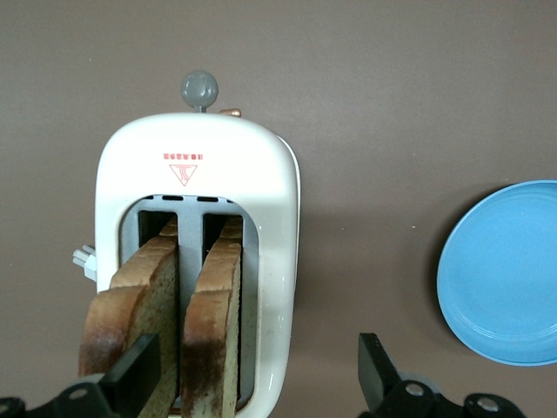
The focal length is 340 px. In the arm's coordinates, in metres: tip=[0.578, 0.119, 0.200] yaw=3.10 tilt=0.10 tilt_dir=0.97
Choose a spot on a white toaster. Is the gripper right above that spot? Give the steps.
White toaster: at (278, 200)
Spot straight below the gripper: (269, 297)
Offset right in the image: about 0.006 m
Offset up in the image: about 0.060 m
Image right, in the arm's axes = (cos(yaw), sin(yaw)) = (cos(3.10), sin(3.10)) = (-0.999, 0.042)
Image up, in the arm's axes = (-sin(yaw), cos(yaw)) = (-0.042, -0.999)
Move = offset right * image right + offset up * image up = 0.006 * (-0.999, 0.042) + 0.060 * (-0.042, -0.999) = (-0.009, -0.060) m
Target = tip + move = (0.578, 0.119) + (-0.009, -0.060) = (0.569, 0.059) m
Length of the move = sqrt((-0.009)^2 + (-0.060)^2) = 0.061 m
Lined up (within 0.02 m)? 0.061 >= 0.02, so no
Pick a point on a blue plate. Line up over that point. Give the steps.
Blue plate: at (505, 271)
Spot straight below the gripper: (269, 297)
Offset right in the image: about 0.242 m
Offset up in the image: about -0.039 m (as if seen from straight overhead; perspective puts the point's pixel above the landing spot)
Image right, in the arm's axes = (cos(yaw), sin(yaw)) = (cos(3.10), sin(3.10)) = (-0.999, 0.042)
Image up, in the arm's axes = (-sin(yaw), cos(yaw)) = (-0.042, -0.999)
Move = offset right * image right + offset up * image up = 0.242 * (-0.999, 0.042) + (-0.039) * (-0.042, -0.999) = (-0.240, 0.049) m
Target = tip + move = (0.578, 0.119) + (-0.240, 0.049) = (0.338, 0.168) m
Length of the move = sqrt((-0.240)^2 + 0.049^2) = 0.245 m
Lined up already (within 0.02 m)? 0.245 >= 0.02, so no
